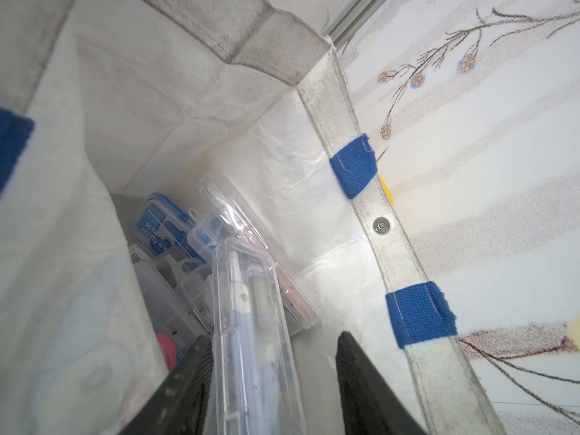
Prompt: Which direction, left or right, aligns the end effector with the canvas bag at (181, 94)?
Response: left

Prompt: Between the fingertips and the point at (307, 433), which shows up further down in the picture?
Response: the point at (307, 433)

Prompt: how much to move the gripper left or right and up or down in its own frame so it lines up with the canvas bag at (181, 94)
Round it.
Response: 5 cm to the left; 8 cm up

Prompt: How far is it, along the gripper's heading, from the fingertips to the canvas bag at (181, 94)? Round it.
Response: 7 cm

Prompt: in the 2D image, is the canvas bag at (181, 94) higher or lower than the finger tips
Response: higher

